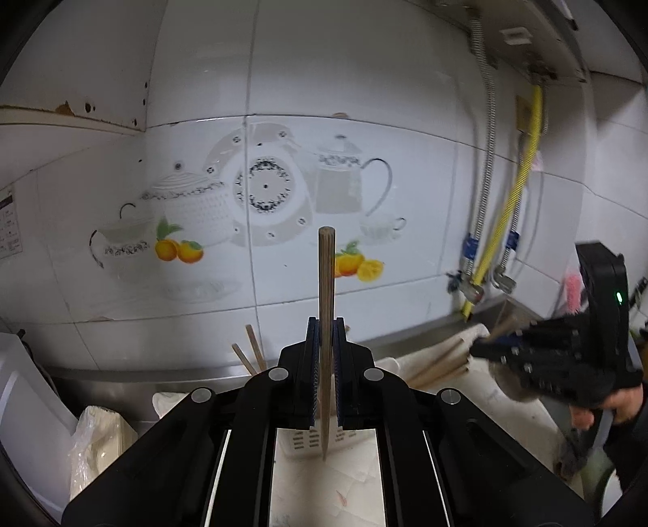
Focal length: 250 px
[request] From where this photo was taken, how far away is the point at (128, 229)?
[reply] 235 mm
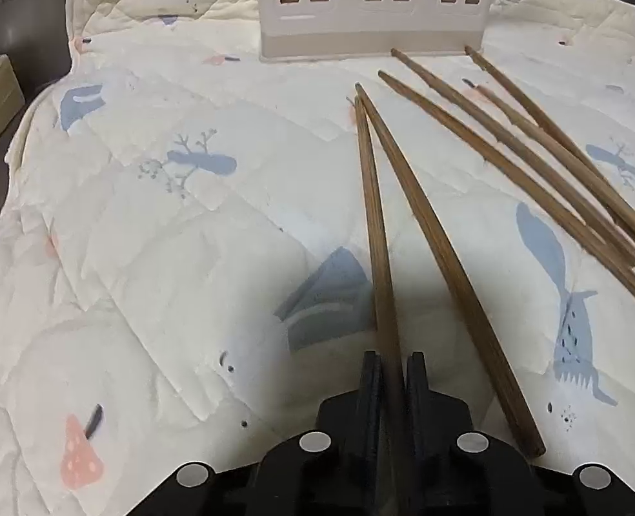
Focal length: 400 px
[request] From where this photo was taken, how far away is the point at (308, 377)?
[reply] 130 mm
